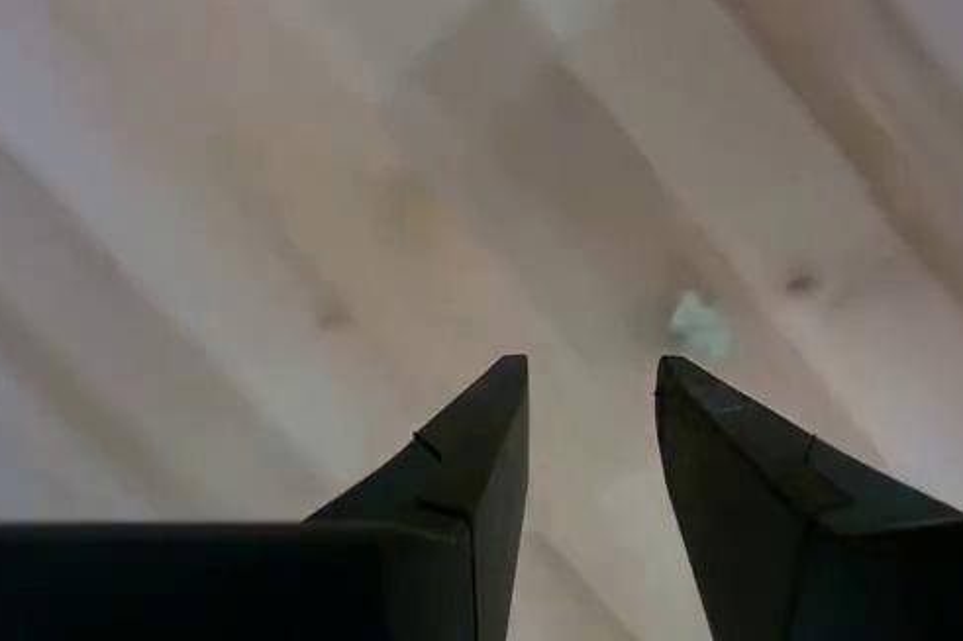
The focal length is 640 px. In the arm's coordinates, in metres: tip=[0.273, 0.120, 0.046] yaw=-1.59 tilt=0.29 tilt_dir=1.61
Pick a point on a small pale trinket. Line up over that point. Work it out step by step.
Small pale trinket: at (701, 328)
Where the gripper would land: (652, 291)
Offset right in the image ≈ 0.012 m
Offset up in the image ≈ -0.009 m
Image right, in the arm's axes = (cos(yaw), sin(yaw)) = (cos(-1.59), sin(-1.59)) = (-0.019, -1.000)
Image up, in the arm's axes = (-sin(yaw), cos(yaw)) = (1.000, -0.019)
Move = offset right * image right + offset up * image up = 0.012 * (-0.019, -1.000) + (-0.009) * (1.000, -0.019) = (-0.009, -0.012) m
Goal = tip + move = (0.273, 0.120) + (-0.009, -0.012) = (0.264, 0.108) m
Length of the move = sqrt((-0.009)^2 + (-0.012)^2) = 0.015 m
Lined up already (within 0.02 m)? 0.015 < 0.02, so yes
